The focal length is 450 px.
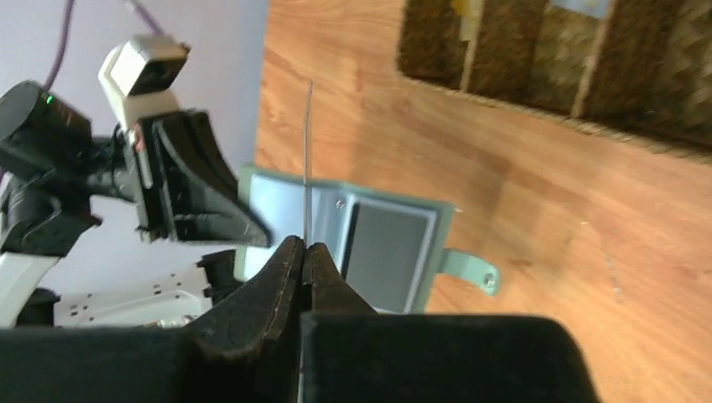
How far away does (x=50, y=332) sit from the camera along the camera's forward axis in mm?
33

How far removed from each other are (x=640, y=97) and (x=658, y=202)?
61 mm

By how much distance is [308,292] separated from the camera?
0.331ft

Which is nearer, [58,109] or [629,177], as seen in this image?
[629,177]

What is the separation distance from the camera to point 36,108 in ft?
1.028

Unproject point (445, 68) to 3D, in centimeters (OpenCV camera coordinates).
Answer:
(7.6, -11.4, 39.0)

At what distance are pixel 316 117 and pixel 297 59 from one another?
10.6cm

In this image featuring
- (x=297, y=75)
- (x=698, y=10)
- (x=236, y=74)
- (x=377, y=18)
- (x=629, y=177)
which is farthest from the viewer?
(x=236, y=74)

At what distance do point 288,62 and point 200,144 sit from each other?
15.26 inches

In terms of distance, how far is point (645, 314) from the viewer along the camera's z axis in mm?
284

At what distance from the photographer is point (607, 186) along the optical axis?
0.971 ft

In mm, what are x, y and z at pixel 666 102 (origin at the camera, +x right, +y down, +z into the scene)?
(174, -56, 263)

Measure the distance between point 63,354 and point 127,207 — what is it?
90.6cm

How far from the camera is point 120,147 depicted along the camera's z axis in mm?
353

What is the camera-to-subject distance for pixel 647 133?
9.66 inches

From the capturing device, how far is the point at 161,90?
0.338 meters

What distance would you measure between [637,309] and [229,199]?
11.01 inches

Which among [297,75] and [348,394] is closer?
[348,394]

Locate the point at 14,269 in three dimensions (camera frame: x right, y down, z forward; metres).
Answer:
(-0.336, 0.067, 0.415)

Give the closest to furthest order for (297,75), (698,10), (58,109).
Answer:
(698,10), (58,109), (297,75)

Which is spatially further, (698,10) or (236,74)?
(236,74)

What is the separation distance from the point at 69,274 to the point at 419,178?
2.477ft

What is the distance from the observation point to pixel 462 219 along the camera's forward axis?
1.332 ft
